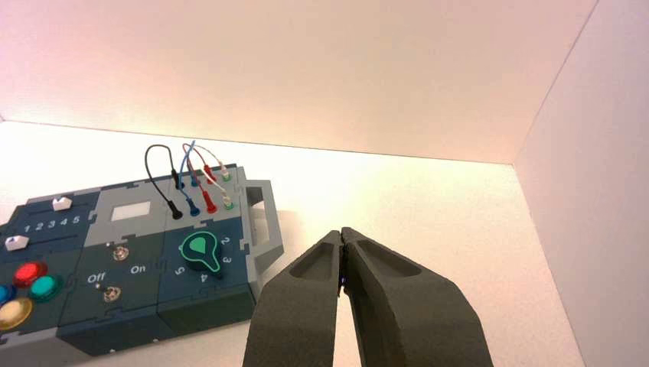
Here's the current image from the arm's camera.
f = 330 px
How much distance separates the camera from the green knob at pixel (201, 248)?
37.4 cm
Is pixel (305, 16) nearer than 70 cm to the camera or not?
yes
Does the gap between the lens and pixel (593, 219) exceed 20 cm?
yes
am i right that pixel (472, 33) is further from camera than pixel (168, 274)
yes
